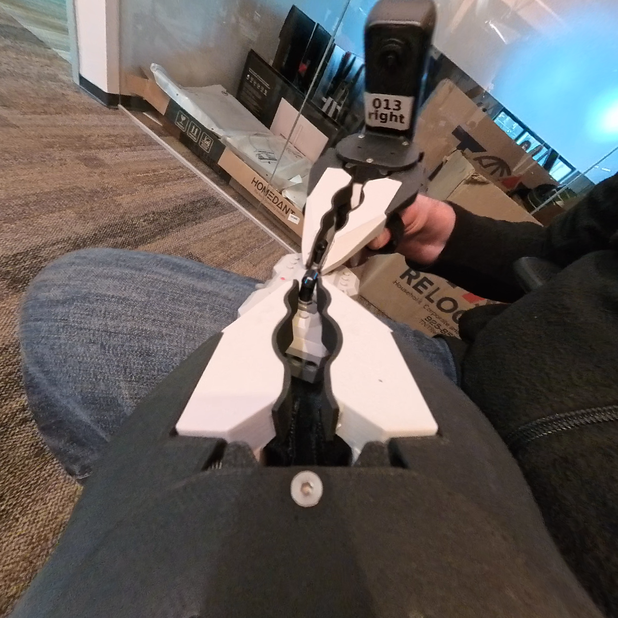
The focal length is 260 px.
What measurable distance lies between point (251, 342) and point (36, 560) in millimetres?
752

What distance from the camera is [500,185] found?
1.559 m

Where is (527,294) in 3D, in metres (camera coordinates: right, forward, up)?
(0.178, 0.211, 0.011)

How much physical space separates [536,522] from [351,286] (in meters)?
0.143

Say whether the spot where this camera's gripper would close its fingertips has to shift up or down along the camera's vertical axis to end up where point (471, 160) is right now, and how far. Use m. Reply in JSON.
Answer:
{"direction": "up", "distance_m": 0.856}

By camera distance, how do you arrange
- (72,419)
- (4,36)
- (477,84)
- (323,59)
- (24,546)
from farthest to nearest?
(477,84), (4,36), (323,59), (24,546), (72,419)

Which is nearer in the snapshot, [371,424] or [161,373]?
[371,424]

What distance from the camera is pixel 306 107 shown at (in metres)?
1.704

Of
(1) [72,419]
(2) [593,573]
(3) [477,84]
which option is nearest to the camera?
(2) [593,573]

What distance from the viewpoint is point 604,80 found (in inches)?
62.78

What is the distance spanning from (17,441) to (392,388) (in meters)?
0.826

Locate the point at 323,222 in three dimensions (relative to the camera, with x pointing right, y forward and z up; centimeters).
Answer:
(1.0, 18.9, 6.3)

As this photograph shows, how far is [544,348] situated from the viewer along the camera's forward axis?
15.3cm

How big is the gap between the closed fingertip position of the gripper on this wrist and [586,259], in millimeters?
214

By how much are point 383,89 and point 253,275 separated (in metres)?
1.018

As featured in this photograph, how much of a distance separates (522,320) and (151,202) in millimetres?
1335

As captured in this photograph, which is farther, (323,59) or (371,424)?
(323,59)

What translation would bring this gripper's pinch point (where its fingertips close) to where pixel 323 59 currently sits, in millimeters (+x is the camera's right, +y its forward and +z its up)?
(52, 786, 886)

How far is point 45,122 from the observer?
1085 mm

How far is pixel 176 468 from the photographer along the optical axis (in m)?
0.056

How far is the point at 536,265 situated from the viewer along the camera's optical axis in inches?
10.21

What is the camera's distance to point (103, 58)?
1.213 m

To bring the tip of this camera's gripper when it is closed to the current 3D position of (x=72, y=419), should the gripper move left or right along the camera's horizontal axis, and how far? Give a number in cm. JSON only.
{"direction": "left", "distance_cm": 12.9}

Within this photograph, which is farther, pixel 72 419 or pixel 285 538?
pixel 72 419

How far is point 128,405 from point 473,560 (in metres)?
0.162

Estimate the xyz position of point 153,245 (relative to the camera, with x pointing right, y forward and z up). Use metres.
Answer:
(-0.597, 0.995, 0.245)

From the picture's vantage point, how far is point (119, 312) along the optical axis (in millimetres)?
150
